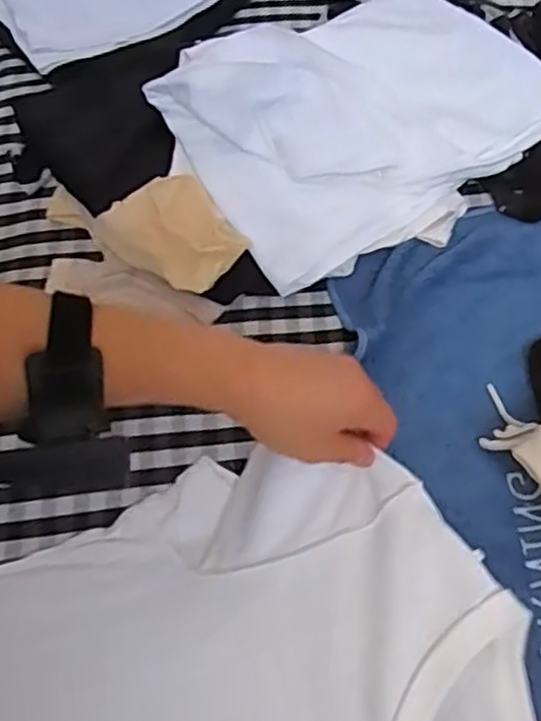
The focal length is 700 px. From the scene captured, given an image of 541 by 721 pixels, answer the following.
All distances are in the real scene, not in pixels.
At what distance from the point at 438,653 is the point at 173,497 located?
210 mm

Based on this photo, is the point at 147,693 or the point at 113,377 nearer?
the point at 113,377

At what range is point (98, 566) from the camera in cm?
51.3

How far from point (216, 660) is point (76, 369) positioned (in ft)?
0.65

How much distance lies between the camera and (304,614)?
45.8 centimetres

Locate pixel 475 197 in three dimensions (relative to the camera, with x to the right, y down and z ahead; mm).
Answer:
(197, -157, 631)

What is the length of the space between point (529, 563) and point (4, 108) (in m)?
0.63

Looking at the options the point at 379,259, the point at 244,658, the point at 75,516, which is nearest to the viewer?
the point at 244,658

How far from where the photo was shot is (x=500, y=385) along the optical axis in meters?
0.55

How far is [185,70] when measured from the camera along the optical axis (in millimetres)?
592

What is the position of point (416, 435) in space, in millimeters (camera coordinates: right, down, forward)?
(115, 55, 540)

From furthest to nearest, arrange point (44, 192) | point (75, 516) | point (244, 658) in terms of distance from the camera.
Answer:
point (44, 192), point (75, 516), point (244, 658)

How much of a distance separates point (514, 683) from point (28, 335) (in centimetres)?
32.6

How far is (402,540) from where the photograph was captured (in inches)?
18.17

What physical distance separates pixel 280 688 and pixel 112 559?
14.2 cm

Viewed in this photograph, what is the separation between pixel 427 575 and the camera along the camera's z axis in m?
0.45

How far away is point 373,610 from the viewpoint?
1.469 feet

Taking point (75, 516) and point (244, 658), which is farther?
point (75, 516)

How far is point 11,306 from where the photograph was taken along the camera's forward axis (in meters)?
0.39

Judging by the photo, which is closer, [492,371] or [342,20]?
[492,371]

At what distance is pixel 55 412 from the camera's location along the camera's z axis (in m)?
0.41

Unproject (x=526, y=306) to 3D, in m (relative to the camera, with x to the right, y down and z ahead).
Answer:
(0.219, -0.047, 0.568)

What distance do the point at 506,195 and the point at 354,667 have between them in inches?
16.38
